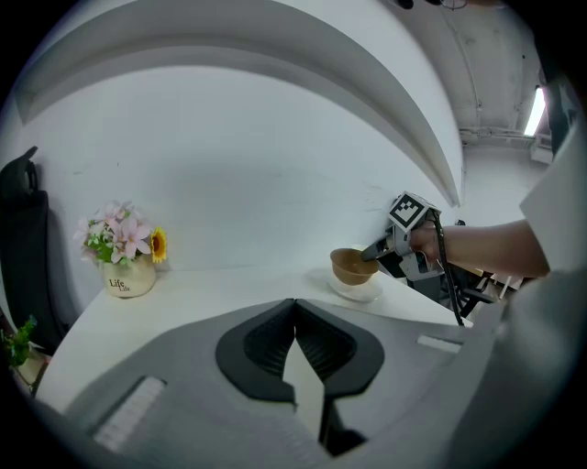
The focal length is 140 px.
The scene depth at the small white saucer at 358,292 is 31.1 centimeters.
Looking through the camera, the bowl at 350,267 is about 34.3 centimeters away.
Comparing how far point 358,177 and point 190,190 are from the camera, the nearer is point 190,190.
Between point 328,332 and point 234,256, the one more in the foreground is point 328,332.
Of point 336,330 and point 357,131, the shallower in depth is point 336,330.
